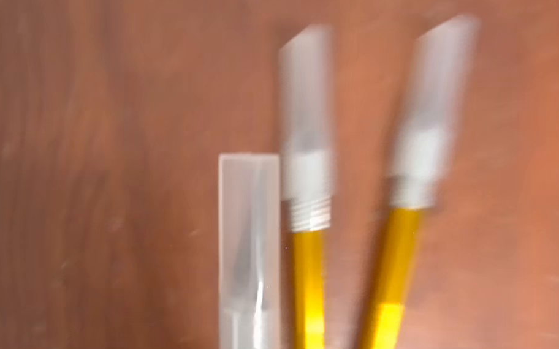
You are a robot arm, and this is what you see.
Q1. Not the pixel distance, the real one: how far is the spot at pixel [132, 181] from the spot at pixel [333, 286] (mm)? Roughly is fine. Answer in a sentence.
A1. In the real scene, the spot at pixel [132, 181] and the spot at pixel [333, 286] are separated by 65 millimeters, point to point.

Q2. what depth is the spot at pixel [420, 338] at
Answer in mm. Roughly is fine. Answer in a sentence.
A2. The distance from the camera to the spot at pixel [420, 338] is 130 millimeters.

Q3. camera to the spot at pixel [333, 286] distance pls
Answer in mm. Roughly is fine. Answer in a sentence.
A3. From the look of it, the spot at pixel [333, 286] is 124 millimeters from the camera.

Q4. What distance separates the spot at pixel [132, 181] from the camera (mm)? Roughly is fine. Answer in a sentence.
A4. The estimated depth of the spot at pixel [132, 181] from the camera is 113 millimeters.

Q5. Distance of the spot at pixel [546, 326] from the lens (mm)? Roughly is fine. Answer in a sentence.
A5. The z-distance from the camera to the spot at pixel [546, 326] is 141 millimeters.

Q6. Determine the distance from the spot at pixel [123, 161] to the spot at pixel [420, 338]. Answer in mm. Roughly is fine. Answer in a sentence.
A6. The distance of the spot at pixel [123, 161] from the spot at pixel [420, 338] is about 104 millimeters.

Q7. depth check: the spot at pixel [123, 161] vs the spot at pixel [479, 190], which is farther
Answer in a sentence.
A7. Comparing the spot at pixel [479, 190] and the spot at pixel [123, 161], the more distant object is the spot at pixel [479, 190].

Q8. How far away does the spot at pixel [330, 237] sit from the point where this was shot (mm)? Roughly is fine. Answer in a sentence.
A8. The camera is separated from the spot at pixel [330, 237] by 124 millimeters.

